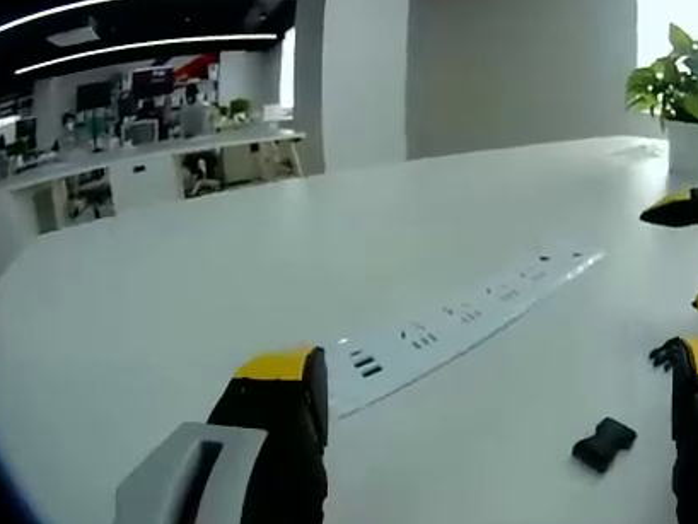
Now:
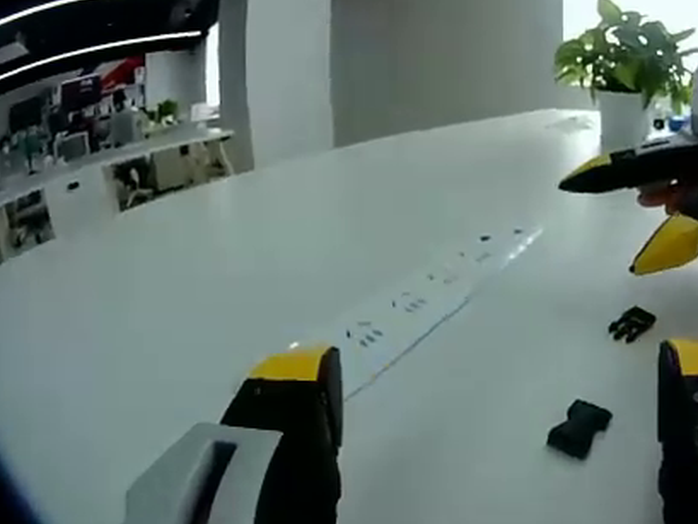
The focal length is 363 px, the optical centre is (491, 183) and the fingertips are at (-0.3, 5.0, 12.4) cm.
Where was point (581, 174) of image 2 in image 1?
[660, 207]
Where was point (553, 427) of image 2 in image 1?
[579, 440]
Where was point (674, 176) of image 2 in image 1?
out of view
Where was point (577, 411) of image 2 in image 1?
[605, 427]
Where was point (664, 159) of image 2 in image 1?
out of view
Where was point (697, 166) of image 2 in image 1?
out of view
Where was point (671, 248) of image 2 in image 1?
out of view
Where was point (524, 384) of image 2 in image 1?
[559, 399]
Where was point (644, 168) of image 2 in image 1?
out of view
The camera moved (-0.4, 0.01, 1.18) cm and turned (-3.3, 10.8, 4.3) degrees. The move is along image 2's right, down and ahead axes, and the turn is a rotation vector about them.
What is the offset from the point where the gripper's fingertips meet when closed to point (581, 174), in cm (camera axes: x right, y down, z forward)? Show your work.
Match in image 1: (660, 207)
Lens distortion: too large to triangulate
Depth by eye ~ 29.4 cm
Right of the camera = (x - centre x) * depth / focal length = (581 - 491) * 29.4 / 363 = 7.3 cm
Down from the camera = (y - centre y) * depth / focal length = (174 - 183) * 29.4 / 363 = -0.7 cm
From the fingertips = (right, down, depth) - fingertips = (7.3, -0.7, 29.4) - (-0.3, 5.0, 12.4) = (7.6, -5.7, 17.0) cm
Between the fingers? no
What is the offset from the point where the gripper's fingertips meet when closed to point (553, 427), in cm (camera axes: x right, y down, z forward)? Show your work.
Match in image 1: (579, 440)
Lens distortion: too large to triangulate
Depth by eye ~ 13.0 cm
Right of the camera ~ 2.7 cm
Down from the camera ~ 10.6 cm
From the fingertips = (right, down, depth) - fingertips = (2.7, 10.6, 13.0) - (-0.3, 5.0, 12.4) = (3.0, 5.6, 0.6) cm
Between the fingers? no
